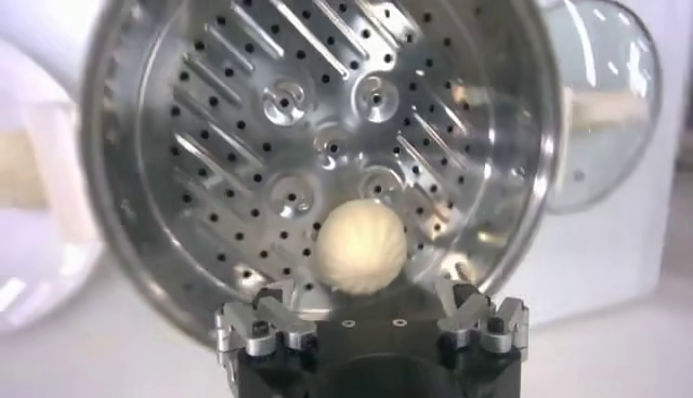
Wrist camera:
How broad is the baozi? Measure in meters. ~0.070 metres
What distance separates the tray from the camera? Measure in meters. ~0.280 metres
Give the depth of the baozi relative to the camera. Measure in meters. ~0.247 metres
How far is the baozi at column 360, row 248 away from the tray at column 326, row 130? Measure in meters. ~0.097 metres
